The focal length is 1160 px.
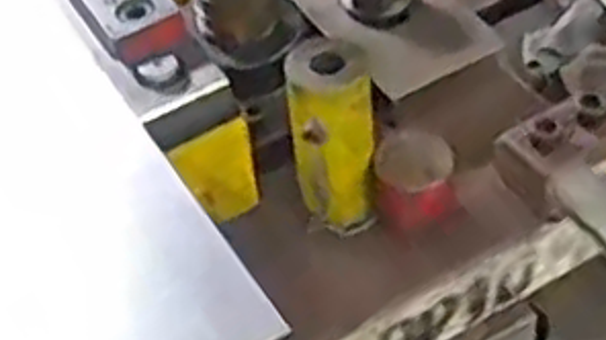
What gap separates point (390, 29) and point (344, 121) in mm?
146

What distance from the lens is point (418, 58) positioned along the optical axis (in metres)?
0.66

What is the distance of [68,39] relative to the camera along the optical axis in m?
0.59

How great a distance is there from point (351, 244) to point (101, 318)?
0.531ft

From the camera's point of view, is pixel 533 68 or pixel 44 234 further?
pixel 533 68

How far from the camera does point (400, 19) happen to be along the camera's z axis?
0.68 meters

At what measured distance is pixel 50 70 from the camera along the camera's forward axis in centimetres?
57.9

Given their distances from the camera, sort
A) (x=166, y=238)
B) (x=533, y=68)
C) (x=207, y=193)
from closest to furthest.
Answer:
1. (x=166, y=238)
2. (x=207, y=193)
3. (x=533, y=68)

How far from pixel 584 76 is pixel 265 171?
33.4 centimetres

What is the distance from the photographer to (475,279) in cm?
59.4

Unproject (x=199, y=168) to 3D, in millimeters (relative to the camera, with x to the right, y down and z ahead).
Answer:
(-52, 0, 587)

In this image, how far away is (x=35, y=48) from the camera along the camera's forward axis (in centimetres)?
58.9

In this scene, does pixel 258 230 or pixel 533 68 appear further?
pixel 533 68

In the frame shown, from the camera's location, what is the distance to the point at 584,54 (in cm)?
84.9

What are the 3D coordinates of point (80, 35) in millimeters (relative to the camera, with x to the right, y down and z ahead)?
(-111, -67, 589)

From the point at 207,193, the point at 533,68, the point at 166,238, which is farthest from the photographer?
the point at 533,68

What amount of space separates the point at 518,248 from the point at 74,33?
251 millimetres

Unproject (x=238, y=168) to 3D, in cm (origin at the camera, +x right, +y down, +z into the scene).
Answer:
(-3.3, -0.1, 59.4)

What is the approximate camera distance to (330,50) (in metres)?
0.56

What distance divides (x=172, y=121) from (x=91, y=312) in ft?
0.39

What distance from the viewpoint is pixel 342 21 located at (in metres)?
0.69

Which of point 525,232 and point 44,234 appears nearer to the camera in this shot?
point 44,234

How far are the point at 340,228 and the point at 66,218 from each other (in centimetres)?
15.7
